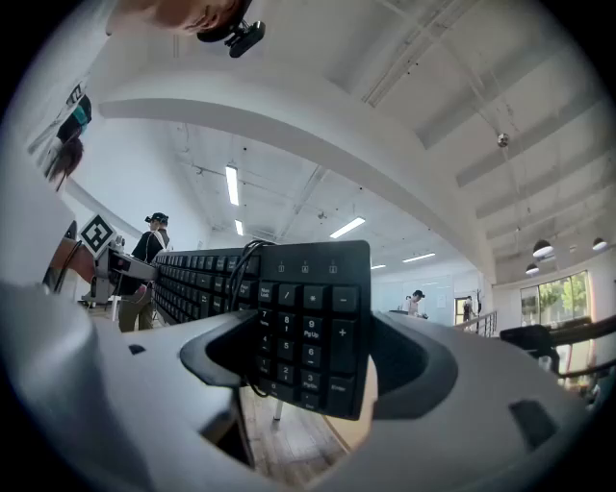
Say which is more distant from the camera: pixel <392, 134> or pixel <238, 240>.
Pixel <238, 240>
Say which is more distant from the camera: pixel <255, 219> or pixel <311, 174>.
Pixel <255, 219>
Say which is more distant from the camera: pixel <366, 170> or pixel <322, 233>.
Pixel <322, 233>
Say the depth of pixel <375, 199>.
3.36 meters
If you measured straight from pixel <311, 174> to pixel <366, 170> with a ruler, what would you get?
1.92 meters
